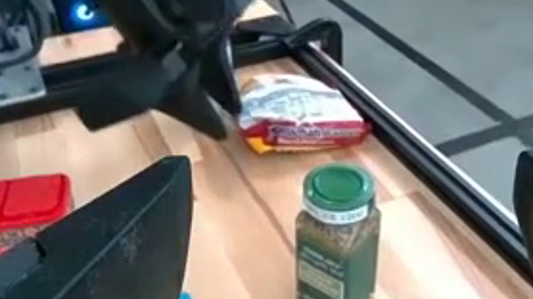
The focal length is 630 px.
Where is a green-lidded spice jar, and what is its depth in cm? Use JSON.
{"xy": [340, 217], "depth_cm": 37.2}
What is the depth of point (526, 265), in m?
0.457
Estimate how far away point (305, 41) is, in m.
0.753
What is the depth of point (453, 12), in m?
3.008
